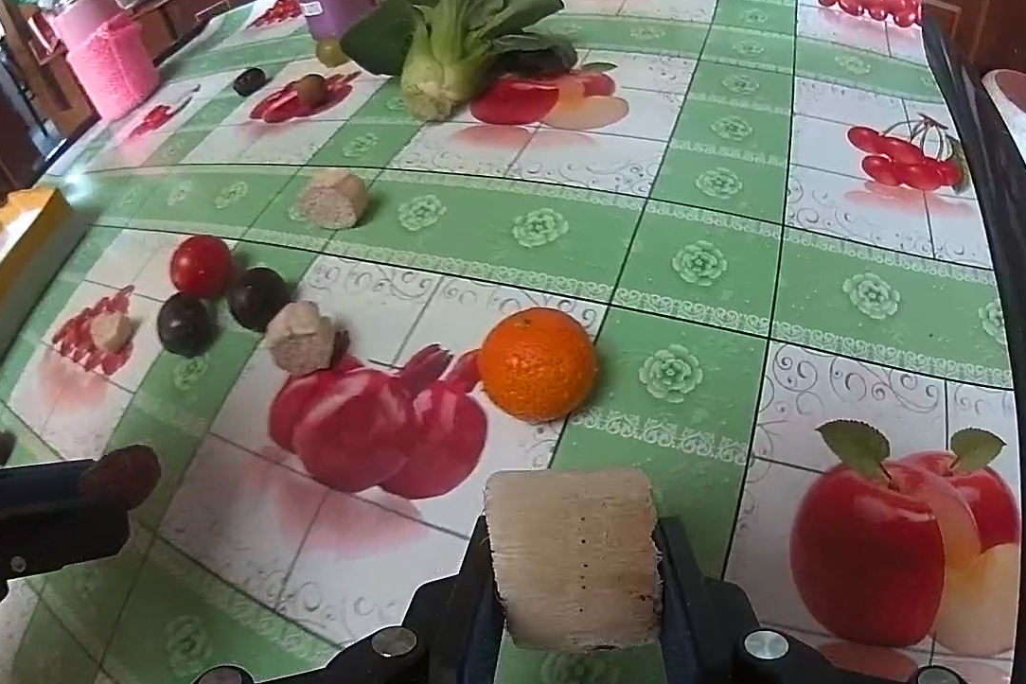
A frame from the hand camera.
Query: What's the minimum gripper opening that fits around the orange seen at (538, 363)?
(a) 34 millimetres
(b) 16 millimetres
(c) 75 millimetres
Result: a
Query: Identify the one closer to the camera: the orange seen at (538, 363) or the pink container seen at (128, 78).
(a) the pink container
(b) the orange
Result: b
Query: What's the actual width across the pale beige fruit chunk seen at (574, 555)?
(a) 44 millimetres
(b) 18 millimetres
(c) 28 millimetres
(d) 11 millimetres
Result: c
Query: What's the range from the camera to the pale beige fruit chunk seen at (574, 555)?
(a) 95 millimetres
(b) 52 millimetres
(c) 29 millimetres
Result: a
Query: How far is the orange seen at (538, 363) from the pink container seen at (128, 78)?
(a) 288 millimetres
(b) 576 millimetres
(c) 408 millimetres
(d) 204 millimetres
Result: b
